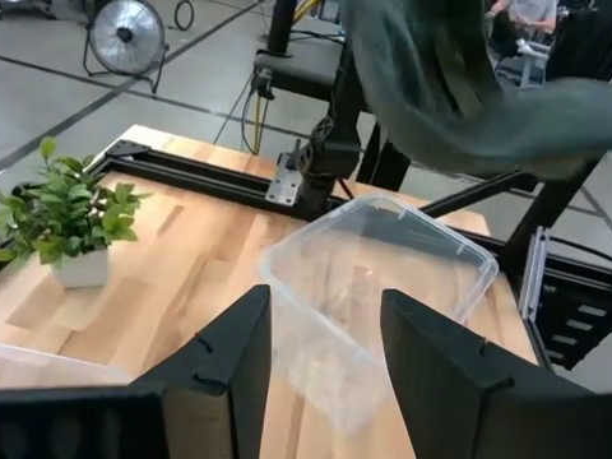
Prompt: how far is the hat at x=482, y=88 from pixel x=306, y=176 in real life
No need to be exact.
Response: About 21 in.

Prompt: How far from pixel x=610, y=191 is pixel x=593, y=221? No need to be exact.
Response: About 25 in.

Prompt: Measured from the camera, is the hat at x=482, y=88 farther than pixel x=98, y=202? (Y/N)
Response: N.

